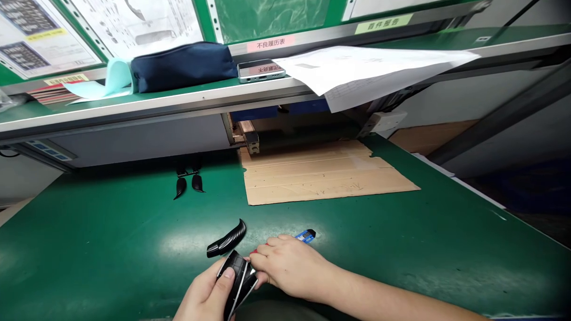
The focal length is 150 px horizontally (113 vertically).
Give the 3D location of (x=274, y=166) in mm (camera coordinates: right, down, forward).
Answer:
(-46, 30, 588)

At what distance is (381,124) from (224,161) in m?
0.614

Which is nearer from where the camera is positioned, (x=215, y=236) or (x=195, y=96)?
(x=195, y=96)

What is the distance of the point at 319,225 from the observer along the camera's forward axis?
45.0 centimetres

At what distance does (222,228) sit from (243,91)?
17.88 inches

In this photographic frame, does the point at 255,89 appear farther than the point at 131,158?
No

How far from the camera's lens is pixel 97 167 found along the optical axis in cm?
49.1

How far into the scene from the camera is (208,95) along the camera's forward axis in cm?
22.6

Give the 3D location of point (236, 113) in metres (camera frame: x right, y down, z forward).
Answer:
(-0.187, -0.244, 0.553)

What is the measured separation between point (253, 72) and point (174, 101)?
0.252 meters

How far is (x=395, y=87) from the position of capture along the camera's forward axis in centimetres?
28.6

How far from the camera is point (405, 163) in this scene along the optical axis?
26.20 inches

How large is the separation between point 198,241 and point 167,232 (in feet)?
0.356

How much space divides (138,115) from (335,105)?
363 millimetres

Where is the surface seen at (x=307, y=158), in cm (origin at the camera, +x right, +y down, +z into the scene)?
(7.7, -1.0, 63.6)

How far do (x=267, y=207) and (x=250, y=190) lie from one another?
88 mm

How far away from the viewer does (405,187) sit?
0.575 m

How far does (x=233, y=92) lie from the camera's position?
23.6cm

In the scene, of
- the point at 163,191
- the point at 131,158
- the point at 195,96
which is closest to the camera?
the point at 195,96

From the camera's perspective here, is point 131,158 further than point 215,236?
Yes

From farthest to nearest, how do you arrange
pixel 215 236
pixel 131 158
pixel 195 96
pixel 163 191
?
pixel 131 158 > pixel 163 191 > pixel 215 236 > pixel 195 96

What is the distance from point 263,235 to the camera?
15.72 inches

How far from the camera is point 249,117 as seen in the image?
573mm
